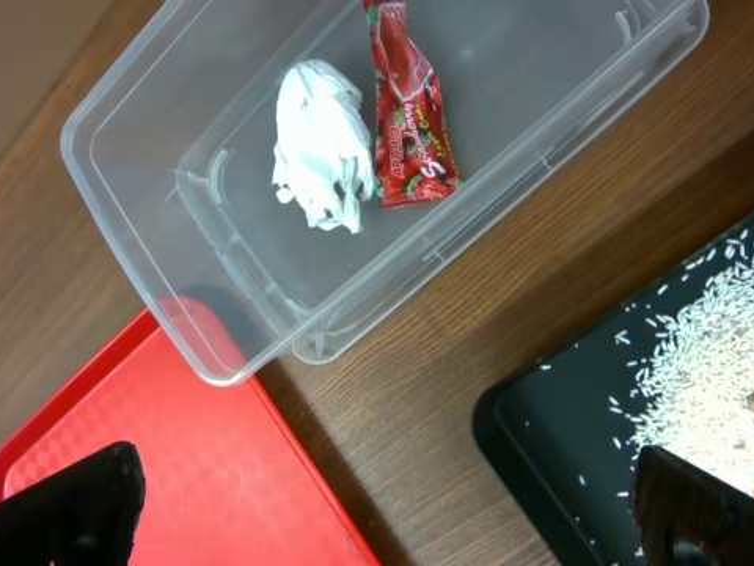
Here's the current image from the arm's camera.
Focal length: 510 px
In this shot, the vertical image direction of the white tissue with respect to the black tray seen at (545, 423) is up.
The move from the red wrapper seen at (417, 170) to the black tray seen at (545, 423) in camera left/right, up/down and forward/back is 77 mm to the right, 153 mm down and 6 mm back.
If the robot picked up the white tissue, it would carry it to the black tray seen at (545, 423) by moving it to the right in the frame.
